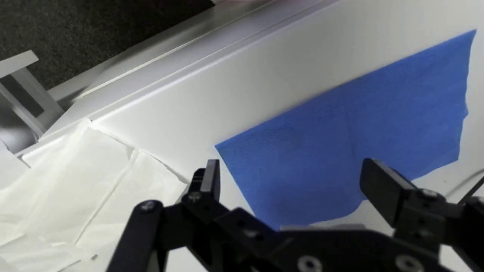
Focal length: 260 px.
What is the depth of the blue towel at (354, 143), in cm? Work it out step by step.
Physical size ≈ 37.6 cm
Edges: (245, 197), (466, 90)
Size in the image = √((466 - 245)² + (197 - 90)²) = 246 px
Distance from the camera = focal length × physical size / size in the image = 260 × 37.6 / 246 = 39.7 cm
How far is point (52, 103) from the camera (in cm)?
48.6
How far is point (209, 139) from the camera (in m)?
0.36
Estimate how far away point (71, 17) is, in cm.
103.4
